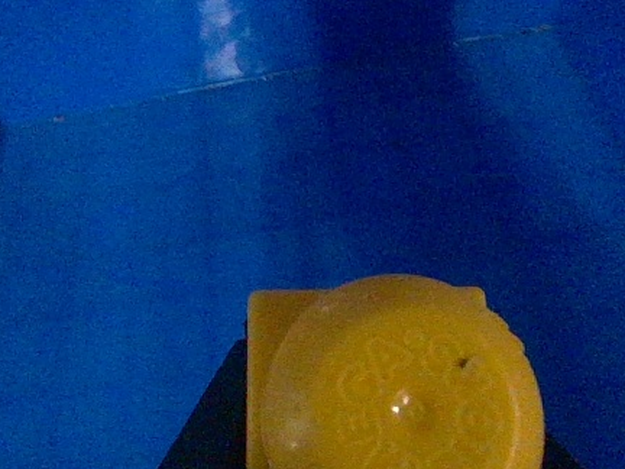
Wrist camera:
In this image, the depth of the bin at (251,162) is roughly 29.2 cm.
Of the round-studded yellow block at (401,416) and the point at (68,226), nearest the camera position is the round-studded yellow block at (401,416).
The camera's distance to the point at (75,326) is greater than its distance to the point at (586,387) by 3.6 cm.
